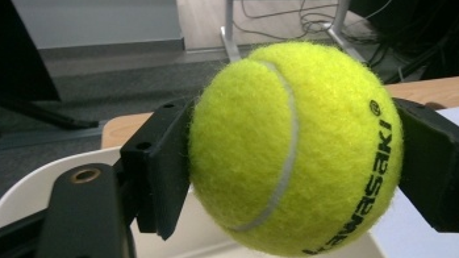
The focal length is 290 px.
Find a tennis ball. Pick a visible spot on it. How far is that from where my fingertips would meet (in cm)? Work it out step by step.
Where the fingertips would meet: at (284, 129), depth ≈ 10.8 cm
Tennis ball: at (296, 129), depth ≈ 5.9 cm
Forward = object depth - fingertip depth = 5.9 - 10.8 = -4.9 cm
Right of the fingertips ≈ 0.0 cm
Down from the fingertips ≈ 0.2 cm
Straight-line distance = √(forward² + right² + down²) = √((-4.9)² + 0.0² + 0.2²) = 4.9 cm
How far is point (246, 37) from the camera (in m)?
1.860
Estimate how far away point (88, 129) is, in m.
1.212
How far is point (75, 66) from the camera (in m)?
1.453
